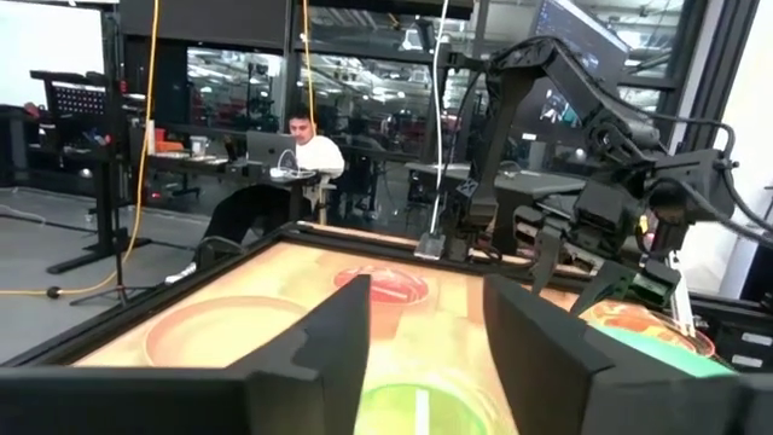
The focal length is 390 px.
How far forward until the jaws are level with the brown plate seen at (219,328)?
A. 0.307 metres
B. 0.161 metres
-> A. 0.307 metres
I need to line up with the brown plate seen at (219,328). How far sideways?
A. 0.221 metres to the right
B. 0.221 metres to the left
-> B. 0.221 metres to the left
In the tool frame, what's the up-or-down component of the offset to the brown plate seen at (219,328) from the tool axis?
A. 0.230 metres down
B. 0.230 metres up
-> A. 0.230 metres down
